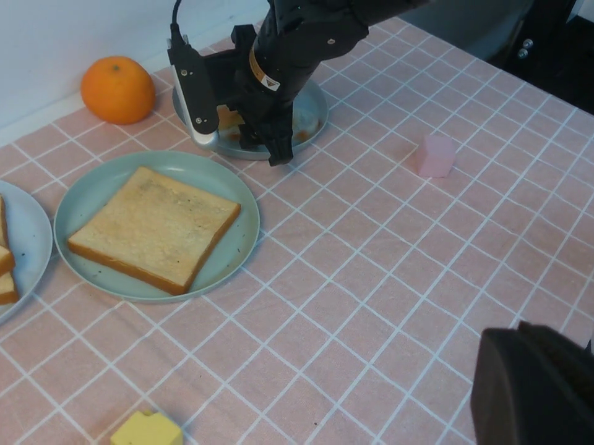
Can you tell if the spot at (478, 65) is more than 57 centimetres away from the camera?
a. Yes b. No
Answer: a.
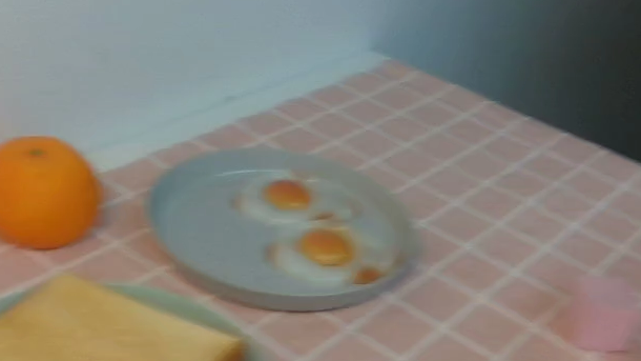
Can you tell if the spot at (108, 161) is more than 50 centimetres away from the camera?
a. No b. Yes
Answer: b.
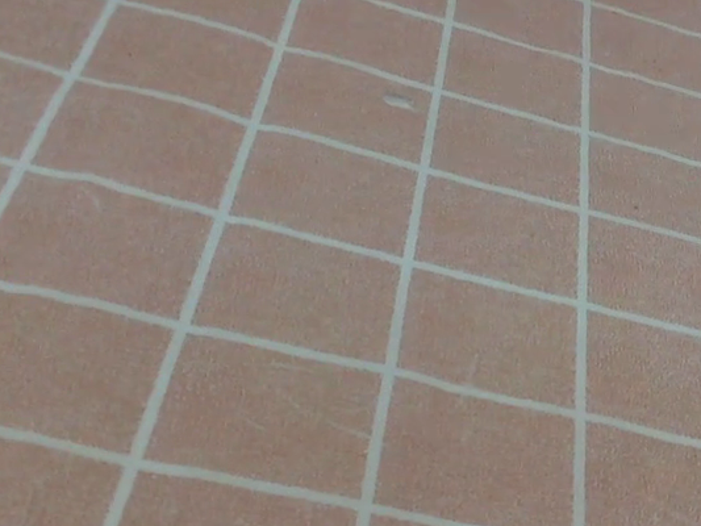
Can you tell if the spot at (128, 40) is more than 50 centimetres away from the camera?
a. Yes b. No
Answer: b.
